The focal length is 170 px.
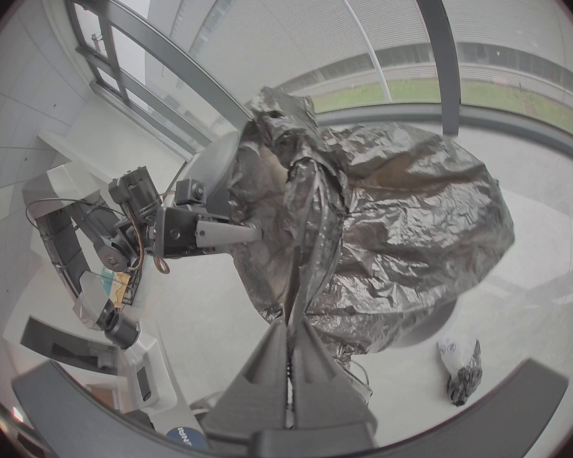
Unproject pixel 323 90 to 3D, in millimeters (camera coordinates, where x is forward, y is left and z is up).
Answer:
(772, -201, 754)

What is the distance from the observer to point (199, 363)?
0.74 meters

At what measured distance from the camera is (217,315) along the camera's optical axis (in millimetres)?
812

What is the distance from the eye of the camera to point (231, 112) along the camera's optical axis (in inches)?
49.11

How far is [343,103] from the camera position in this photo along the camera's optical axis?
2.619ft

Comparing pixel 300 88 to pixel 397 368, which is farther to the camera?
pixel 300 88

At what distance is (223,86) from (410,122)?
1339mm

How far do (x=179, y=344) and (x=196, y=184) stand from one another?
1.27m

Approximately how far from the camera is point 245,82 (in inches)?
37.74

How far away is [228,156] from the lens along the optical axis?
334mm

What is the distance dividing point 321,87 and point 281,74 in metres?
0.25

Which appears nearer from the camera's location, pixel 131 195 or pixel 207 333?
pixel 131 195

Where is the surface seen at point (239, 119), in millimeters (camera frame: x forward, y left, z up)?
(1311, 410, 944)

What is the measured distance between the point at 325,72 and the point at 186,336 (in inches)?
66.98

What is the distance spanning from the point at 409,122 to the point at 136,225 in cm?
97.0

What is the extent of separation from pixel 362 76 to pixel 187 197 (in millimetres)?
888

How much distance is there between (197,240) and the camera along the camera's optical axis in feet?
0.54

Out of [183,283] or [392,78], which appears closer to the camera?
[392,78]

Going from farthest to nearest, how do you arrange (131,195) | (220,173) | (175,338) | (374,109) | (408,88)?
1. (175,338)
2. (374,109)
3. (408,88)
4. (220,173)
5. (131,195)

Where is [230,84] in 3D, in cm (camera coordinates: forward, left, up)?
(102.8, 42.8, 108.8)

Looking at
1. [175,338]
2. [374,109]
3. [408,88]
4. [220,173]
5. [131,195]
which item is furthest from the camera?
[175,338]

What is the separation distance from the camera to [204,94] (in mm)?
1056

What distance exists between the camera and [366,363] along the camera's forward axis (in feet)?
1.23
